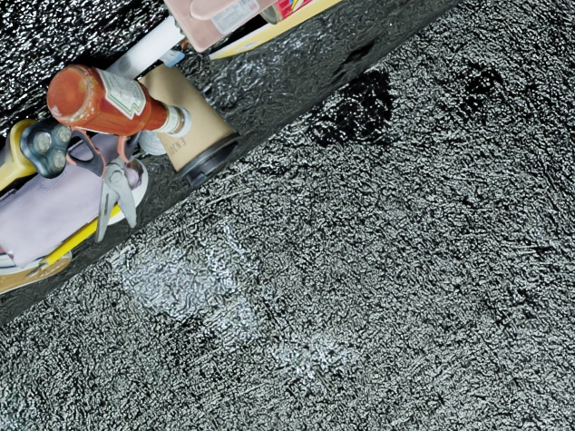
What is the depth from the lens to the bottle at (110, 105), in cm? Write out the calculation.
Edges: (47, 90), (191, 121)
Actual size across the view ≈ 14.8 cm
Size in the image = √((191 - 47)² + (121 - 90)²) = 147 px
Focal length ≈ 830 px
Depth = focal length · actual size / size in the image = 830 · 14.8 / 147 = 83.6 cm
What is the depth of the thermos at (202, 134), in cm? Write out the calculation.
Edges: (139, 78), (220, 168)
Actual size across the view ≈ 14.6 cm
Size in the image = √((220 - 139)² + (168 - 78)²) = 121 px
Depth = focal length · actual size / size in the image = 830 · 14.6 / 121 = 100.1 cm
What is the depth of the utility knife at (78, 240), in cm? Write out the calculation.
Edges: (39, 267), (117, 207)
Actual size across the view ≈ 13.3 cm
Size in the image = √((117 - 39)² + (267 - 207)²) = 98 px
Depth = focal length · actual size / size in the image = 830 · 13.3 / 98 = 112.6 cm
